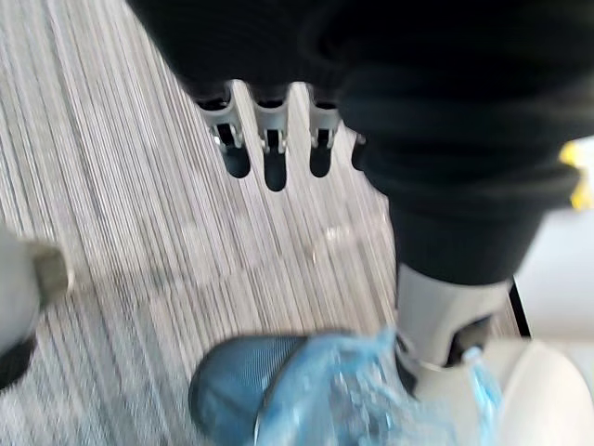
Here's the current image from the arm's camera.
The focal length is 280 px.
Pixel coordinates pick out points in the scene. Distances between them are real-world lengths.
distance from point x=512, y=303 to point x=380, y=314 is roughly 113.2cm
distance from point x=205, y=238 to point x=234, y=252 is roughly 5.9cm
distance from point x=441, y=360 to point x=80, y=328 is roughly 44.6cm
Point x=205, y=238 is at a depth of 49.2cm.
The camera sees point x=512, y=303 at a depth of 147.4cm.
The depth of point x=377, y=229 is 84.7cm.
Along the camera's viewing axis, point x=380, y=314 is 77.3cm out.
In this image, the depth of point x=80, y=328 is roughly 36.1cm.
